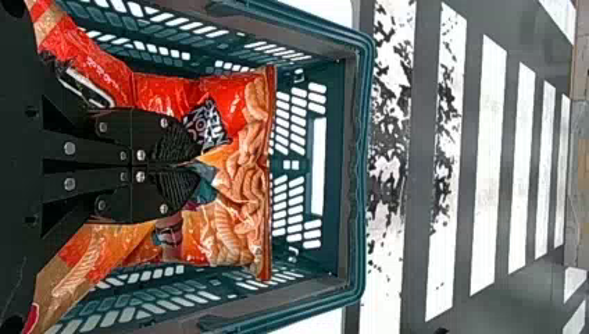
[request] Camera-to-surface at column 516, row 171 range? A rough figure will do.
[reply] I'd estimate 10 feet.
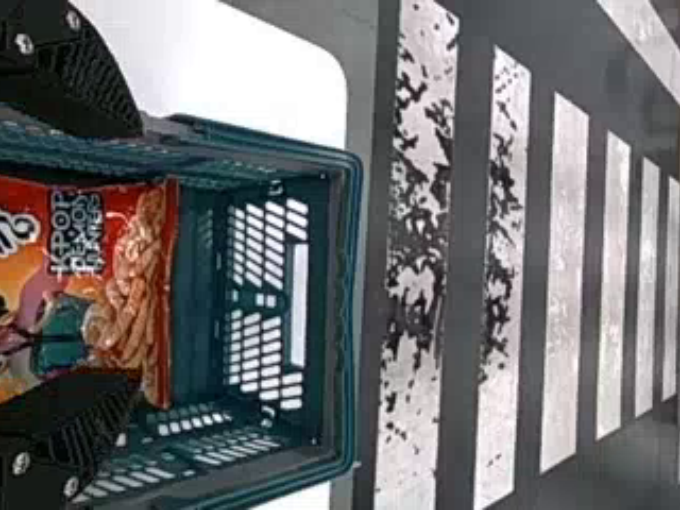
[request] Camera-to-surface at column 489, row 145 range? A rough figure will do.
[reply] I'd estimate 7 feet.
